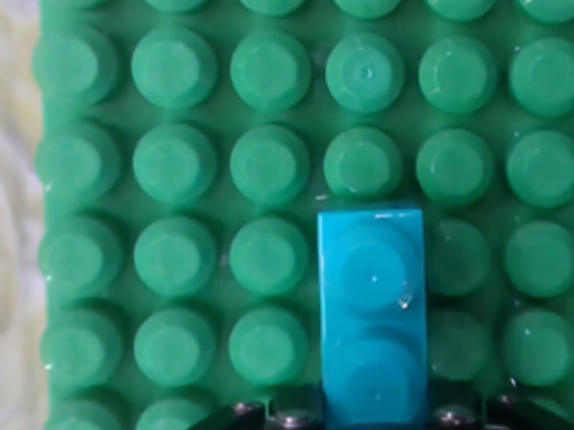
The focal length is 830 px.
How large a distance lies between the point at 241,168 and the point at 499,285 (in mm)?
87

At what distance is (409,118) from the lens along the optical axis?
249 mm

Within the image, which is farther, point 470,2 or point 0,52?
point 0,52

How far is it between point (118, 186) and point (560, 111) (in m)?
0.135

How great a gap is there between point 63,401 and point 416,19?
155 mm

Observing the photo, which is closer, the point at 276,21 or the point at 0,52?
the point at 276,21

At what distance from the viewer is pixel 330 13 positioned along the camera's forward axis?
0.246m

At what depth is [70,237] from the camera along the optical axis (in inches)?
10.04

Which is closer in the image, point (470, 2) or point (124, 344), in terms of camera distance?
point (470, 2)

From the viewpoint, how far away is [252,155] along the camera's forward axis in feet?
0.805

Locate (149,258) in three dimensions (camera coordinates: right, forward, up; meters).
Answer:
(-0.040, 0.253, -0.013)

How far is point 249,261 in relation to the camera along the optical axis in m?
0.250

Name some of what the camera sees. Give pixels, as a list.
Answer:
- cyan brick [370, 315]

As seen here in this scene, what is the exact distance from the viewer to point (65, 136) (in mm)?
250

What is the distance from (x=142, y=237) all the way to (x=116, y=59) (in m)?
0.053

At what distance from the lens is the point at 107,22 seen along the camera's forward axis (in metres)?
0.252

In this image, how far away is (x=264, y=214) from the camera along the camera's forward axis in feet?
0.837

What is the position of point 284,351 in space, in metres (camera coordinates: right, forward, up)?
(-0.001, 0.251, -0.040)
